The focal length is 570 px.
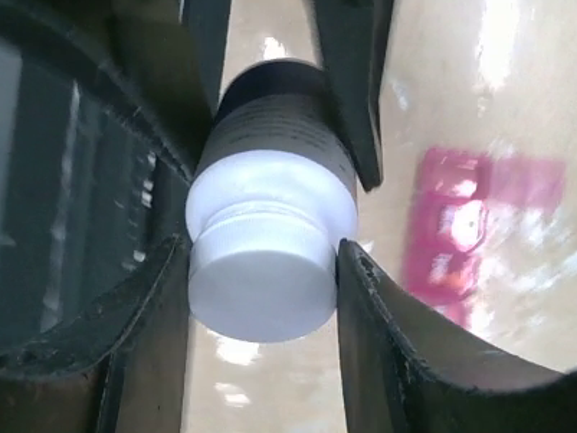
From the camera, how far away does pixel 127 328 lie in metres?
0.087

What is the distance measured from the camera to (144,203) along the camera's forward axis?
0.386 meters

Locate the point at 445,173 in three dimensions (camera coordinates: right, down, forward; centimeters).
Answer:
(9.3, -2.6, 34.0)

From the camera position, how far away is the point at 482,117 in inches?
13.85

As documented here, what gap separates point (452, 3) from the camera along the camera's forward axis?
1.158ft

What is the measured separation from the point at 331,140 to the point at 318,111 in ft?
0.041

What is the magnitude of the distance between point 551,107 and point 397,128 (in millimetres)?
93

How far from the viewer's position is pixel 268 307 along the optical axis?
14.6 cm

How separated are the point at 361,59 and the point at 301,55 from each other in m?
0.236

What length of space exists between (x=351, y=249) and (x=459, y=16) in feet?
0.897

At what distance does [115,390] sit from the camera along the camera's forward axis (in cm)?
7.1

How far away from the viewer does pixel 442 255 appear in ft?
1.101

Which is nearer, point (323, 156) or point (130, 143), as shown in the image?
point (323, 156)

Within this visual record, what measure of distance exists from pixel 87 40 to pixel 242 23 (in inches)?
9.98

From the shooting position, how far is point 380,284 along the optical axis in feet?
0.363

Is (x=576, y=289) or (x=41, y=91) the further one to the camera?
(x=41, y=91)

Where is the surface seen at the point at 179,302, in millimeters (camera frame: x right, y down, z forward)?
(-23, 18, 120)

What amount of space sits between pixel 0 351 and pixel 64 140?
0.159 m

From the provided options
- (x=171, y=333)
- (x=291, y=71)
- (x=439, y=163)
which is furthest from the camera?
(x=439, y=163)

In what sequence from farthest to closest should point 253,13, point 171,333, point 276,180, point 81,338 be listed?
point 253,13 → point 276,180 → point 171,333 → point 81,338

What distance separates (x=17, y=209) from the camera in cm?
39.7

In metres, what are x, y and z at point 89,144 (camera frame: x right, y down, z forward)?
(-0.139, -0.050, 0.389)

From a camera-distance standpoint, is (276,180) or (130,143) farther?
(130,143)
